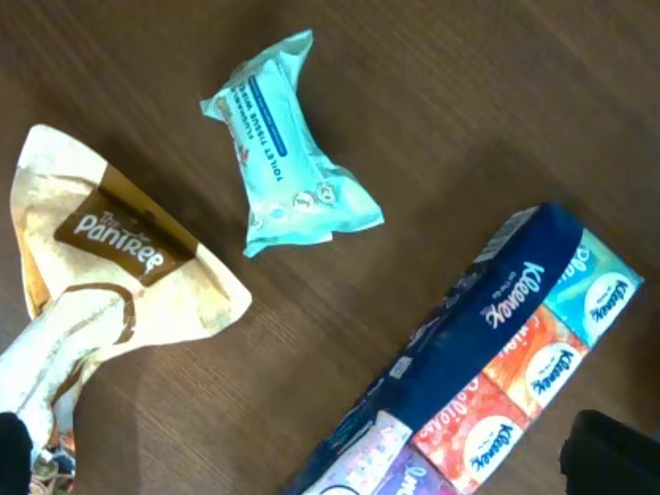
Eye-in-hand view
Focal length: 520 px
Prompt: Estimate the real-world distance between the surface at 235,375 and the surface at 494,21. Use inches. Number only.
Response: 11.9

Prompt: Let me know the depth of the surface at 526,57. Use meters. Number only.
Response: 0.370

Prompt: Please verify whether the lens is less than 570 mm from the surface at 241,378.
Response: Yes

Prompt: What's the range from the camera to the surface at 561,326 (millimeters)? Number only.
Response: 287

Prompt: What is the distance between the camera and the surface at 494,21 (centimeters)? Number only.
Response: 36.9

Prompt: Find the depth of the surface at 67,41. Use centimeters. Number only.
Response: 31.9

